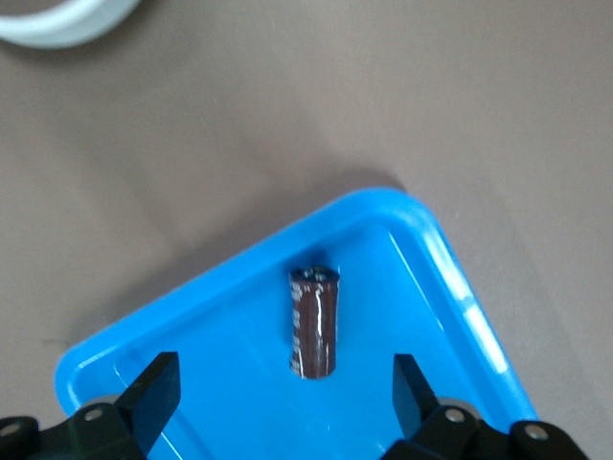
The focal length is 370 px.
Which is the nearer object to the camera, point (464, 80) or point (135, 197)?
point (464, 80)

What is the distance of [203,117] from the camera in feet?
0.715

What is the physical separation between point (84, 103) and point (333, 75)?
15.0 cm

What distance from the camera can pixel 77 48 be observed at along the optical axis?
0.214m

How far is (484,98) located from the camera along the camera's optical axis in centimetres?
20.2

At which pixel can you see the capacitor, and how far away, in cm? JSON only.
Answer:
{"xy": [315, 321], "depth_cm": 21.1}

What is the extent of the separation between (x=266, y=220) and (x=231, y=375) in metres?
0.112

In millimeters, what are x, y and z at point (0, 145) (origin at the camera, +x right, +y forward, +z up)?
(-196, 234, 56)

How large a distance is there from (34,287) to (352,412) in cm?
23.8

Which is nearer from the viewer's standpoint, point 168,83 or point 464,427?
point 464,427

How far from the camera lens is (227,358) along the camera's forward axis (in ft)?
0.829

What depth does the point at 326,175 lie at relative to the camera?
220 mm

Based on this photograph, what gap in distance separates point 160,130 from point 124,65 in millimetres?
41

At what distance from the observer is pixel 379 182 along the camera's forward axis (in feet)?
0.715

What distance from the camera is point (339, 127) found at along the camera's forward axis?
0.213m

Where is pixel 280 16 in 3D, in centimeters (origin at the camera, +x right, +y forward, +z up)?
(-1.6, 20.1, 11.9)

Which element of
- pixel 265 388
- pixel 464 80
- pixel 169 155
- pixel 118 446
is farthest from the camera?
pixel 265 388

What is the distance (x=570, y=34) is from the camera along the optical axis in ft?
0.627
